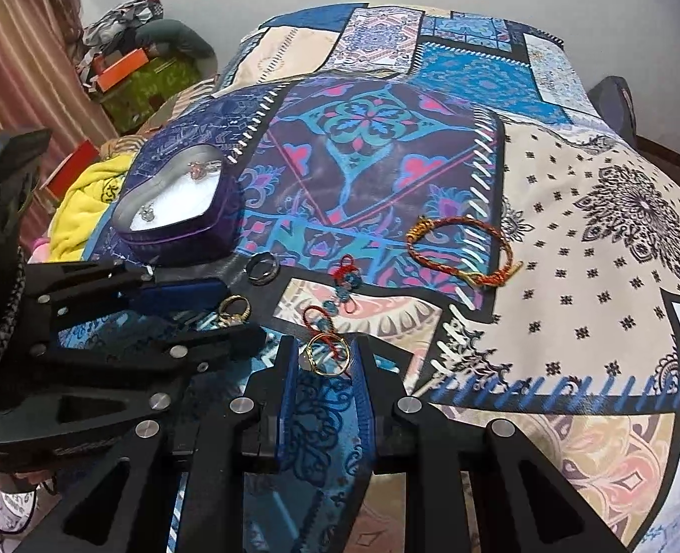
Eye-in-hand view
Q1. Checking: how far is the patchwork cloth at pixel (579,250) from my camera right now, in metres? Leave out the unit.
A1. 0.129

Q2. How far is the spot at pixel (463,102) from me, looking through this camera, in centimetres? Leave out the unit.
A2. 23.3

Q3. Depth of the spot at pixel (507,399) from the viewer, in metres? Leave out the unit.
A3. 0.101

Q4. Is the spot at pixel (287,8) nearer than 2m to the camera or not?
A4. Yep

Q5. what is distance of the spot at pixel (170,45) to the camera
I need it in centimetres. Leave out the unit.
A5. 107.8

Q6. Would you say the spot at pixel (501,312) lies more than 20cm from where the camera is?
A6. Nope

